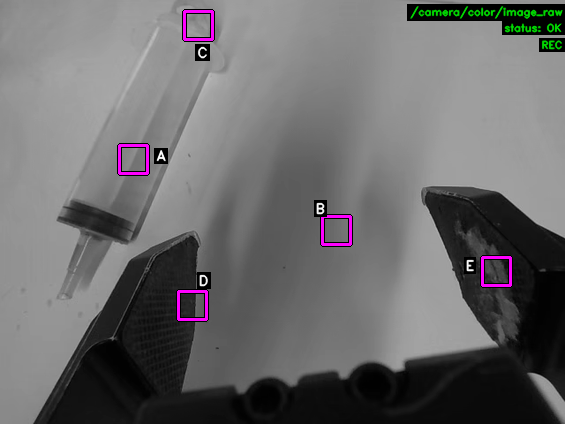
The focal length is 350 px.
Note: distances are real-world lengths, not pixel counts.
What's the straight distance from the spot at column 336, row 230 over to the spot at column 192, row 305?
Approximately 0.104 m.
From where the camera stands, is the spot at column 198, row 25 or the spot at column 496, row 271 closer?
The spot at column 496, row 271 is closer to the camera.
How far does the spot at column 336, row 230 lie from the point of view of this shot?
Roughly 0.181 m.
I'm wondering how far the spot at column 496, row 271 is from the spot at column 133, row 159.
About 0.174 m.
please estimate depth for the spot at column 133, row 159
0.187 m from the camera.
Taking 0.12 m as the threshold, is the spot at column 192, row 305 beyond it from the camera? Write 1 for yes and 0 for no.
0
